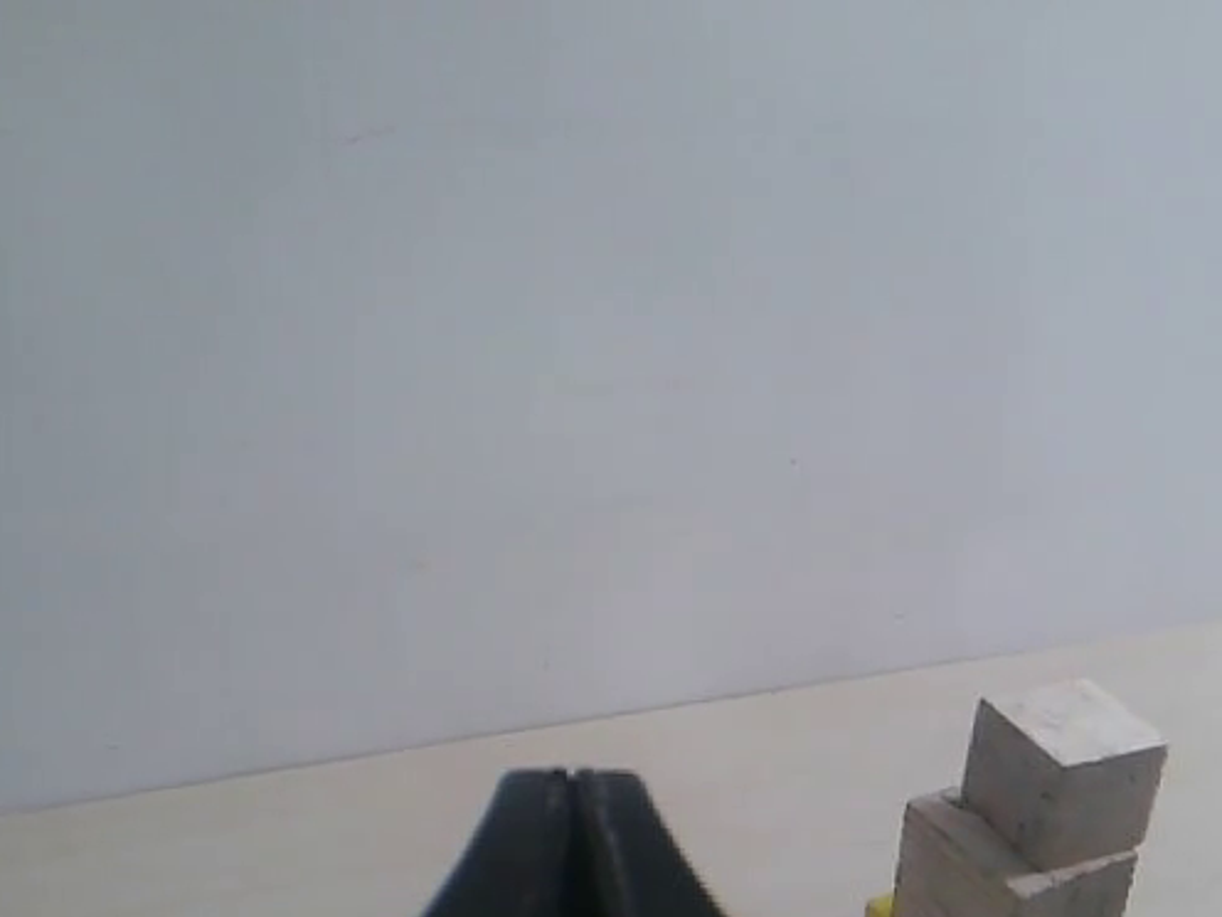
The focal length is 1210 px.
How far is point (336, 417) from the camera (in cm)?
64.0
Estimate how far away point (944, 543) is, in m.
0.799
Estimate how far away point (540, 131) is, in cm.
61.0
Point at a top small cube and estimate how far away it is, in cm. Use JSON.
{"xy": [1063, 770], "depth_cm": 35.9}
